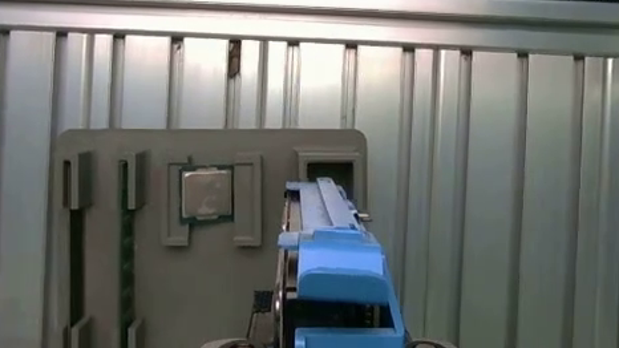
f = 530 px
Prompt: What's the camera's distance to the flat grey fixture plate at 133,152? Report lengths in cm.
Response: 33 centimetres

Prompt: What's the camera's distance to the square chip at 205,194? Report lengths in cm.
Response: 34 centimetres

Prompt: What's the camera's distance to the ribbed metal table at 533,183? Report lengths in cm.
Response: 36 centimetres

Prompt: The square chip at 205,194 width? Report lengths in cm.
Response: 3 centimetres

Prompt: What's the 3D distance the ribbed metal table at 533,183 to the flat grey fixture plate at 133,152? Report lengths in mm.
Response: 272 millimetres

